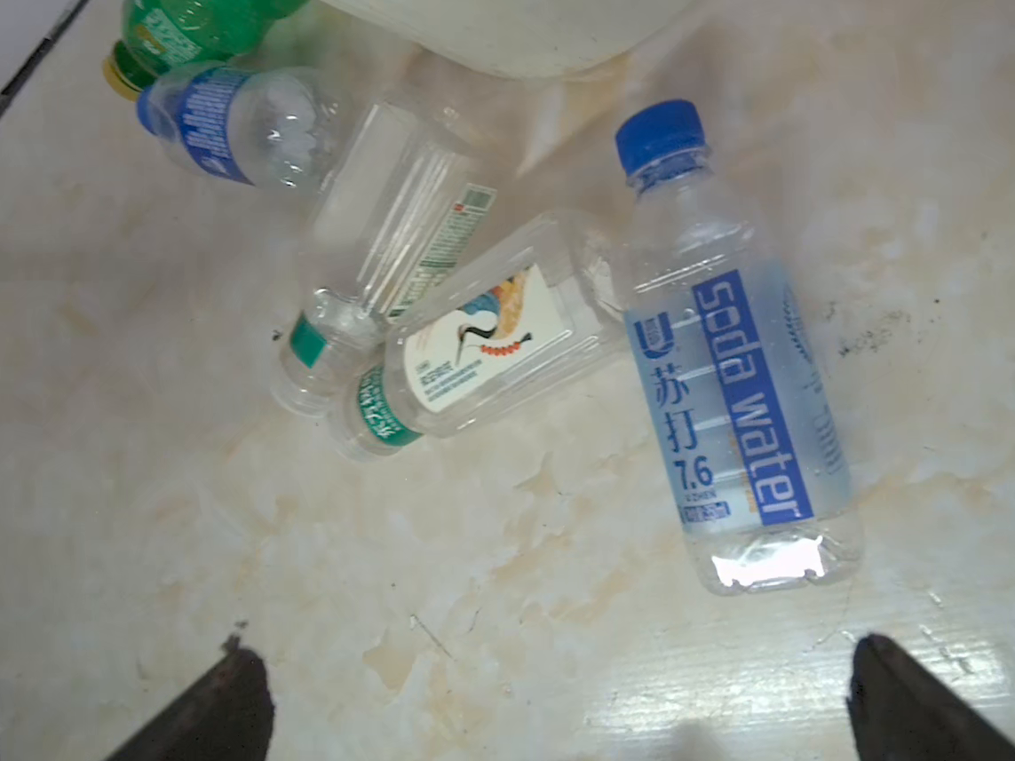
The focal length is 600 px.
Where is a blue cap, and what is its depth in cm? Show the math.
Location: (662, 130)
Endpoints: (618, 151), (699, 117)
Span in pixels = √((699 - 618)² + (151 - 117)²) = 88 px
True span ≈ 3.1 cm
Depth = focal length · true span / span in pixels = 600 · 3.1 / 88 = 21.1 cm
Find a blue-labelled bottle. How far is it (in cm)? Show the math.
Location: (745, 431)
Endpoints: (651, 107), (790, 585)
Span in pixels = √((790 - 651)² + (585 - 107)²) = 498 px
True span ≈ 15.9 cm
Depth = focal length · true span / span in pixels = 600 · 15.9 / 498 = 19.2 cm
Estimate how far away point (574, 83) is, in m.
0.28
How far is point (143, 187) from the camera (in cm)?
43.0
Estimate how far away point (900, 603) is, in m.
0.22
